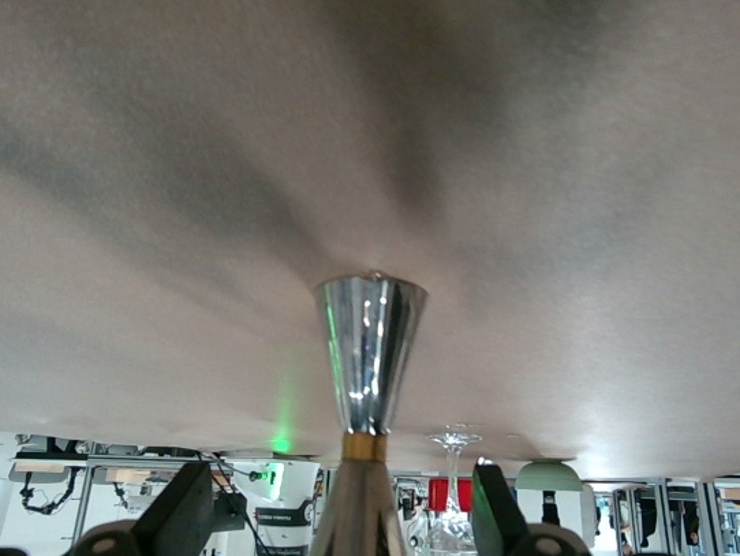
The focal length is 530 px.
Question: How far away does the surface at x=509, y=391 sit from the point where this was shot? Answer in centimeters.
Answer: About 34.7 centimeters.

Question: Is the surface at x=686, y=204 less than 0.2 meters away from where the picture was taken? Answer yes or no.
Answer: Yes.

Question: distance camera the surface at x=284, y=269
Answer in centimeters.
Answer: About 16.7 centimeters.

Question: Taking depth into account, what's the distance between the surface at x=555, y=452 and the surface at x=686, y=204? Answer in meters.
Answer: About 0.814 meters.

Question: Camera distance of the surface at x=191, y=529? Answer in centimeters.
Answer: About 13.6 centimeters.

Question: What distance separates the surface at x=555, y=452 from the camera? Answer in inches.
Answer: About 33.2 inches.

